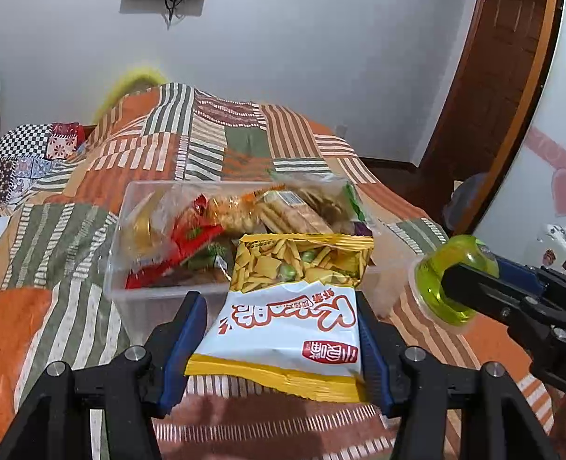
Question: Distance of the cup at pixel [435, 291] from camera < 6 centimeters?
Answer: no

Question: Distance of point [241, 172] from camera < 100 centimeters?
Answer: yes

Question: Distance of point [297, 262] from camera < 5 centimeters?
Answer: no

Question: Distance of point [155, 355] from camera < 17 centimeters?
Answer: yes

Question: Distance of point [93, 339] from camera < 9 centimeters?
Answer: no

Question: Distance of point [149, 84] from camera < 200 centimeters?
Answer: yes

